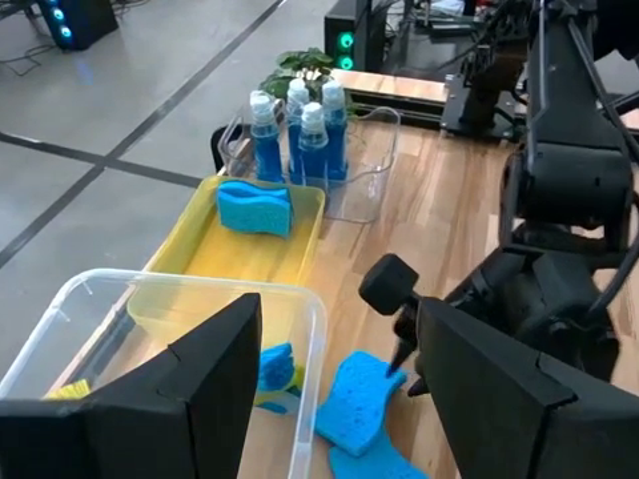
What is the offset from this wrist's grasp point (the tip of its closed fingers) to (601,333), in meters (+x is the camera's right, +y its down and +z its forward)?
(0.157, 0.035, 0.144)

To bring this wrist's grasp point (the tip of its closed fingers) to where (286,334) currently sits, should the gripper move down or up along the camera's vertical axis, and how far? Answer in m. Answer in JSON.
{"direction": "down", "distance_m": 0.080}

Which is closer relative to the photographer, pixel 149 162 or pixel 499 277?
pixel 499 277

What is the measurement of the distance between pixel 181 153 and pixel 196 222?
173.5 cm

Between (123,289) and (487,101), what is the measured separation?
65.8cm

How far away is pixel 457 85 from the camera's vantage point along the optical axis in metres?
0.86

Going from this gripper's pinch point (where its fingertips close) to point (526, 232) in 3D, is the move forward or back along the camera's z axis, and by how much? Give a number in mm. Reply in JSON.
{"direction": "forward", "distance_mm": 189}

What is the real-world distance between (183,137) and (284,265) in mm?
1936

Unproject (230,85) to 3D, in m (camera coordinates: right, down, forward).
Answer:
(-0.556, -0.964, 2.690)

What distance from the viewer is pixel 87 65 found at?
2.96 metres

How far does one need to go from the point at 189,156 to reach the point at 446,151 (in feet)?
5.59

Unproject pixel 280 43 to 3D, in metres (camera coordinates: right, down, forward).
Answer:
(-0.283, -1.407, 3.081)

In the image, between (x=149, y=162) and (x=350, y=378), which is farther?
(x=149, y=162)

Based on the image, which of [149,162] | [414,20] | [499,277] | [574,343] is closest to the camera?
[574,343]

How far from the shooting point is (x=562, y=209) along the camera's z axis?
0.963 ft

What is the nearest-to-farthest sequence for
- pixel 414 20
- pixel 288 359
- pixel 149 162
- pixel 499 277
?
pixel 499 277, pixel 288 359, pixel 149 162, pixel 414 20

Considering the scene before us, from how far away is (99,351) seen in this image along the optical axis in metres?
0.51

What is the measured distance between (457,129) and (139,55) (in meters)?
2.96

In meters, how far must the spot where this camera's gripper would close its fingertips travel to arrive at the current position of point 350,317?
0.45

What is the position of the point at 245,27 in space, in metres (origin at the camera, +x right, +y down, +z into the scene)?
(-0.569, -1.631, 3.292)

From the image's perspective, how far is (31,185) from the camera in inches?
82.03

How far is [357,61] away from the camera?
6.678ft

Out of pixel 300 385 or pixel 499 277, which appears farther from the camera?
pixel 300 385

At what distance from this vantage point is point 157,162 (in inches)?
85.63

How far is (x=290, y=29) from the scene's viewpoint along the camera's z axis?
324.0 centimetres

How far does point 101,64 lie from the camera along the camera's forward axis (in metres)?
2.97

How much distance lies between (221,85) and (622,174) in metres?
2.71
